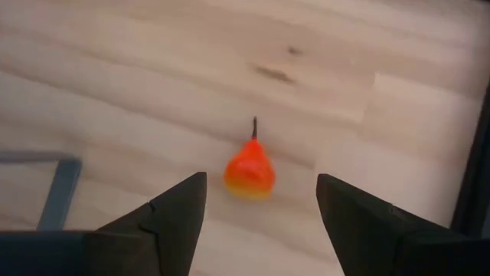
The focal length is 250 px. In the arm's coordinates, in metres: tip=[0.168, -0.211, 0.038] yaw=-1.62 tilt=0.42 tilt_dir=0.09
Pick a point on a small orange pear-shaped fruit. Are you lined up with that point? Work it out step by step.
Small orange pear-shaped fruit: at (249, 175)
Going straight down, the gripper lands at: (265, 175)
Gap right in the picture ≈ -0.009 m
Gap up in the picture ≈ 0.000 m
Picture right, in the arm's axes = (cos(yaw), sin(yaw)) = (cos(-1.62), sin(-1.62)) = (-0.049, -0.999)
Picture up, in the arm's axes = (-sin(yaw), cos(yaw)) = (0.999, -0.049)
Move = gap right × picture right + gap up × picture up = -0.009 × (-0.049, -0.999) + 0.000 × (0.999, -0.049) = (0.000, 0.009) m
Target = tip + move = (0.168, -0.211) + (0.000, 0.009) = (0.168, -0.202) m
Length of the move = √(0.000² + 0.009²) = 0.009 m
Lined up (within 0.02 m)? 0.009 < 0.02, so yes
